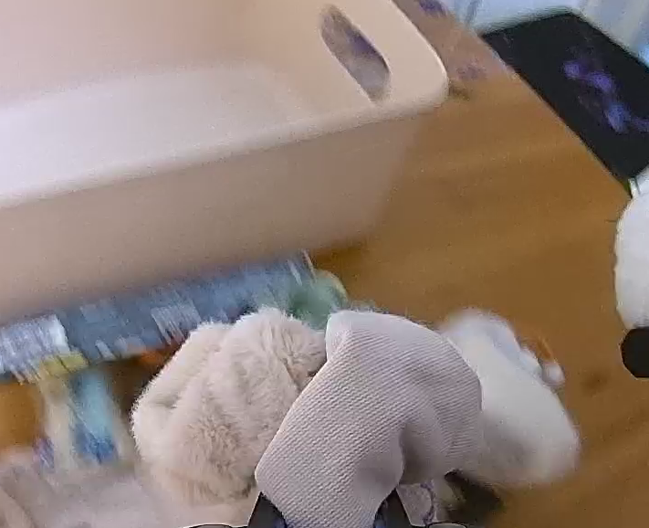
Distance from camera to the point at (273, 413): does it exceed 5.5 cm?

yes

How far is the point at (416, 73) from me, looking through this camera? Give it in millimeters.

The point at (416, 73) sits about 349 mm away.

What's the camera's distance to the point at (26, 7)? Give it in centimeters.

Looks like 37.2 cm.

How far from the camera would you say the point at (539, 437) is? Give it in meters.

0.282 m from the camera.

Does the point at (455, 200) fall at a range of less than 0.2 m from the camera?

no

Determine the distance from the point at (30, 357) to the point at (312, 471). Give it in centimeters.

It comes to 19.6 cm.

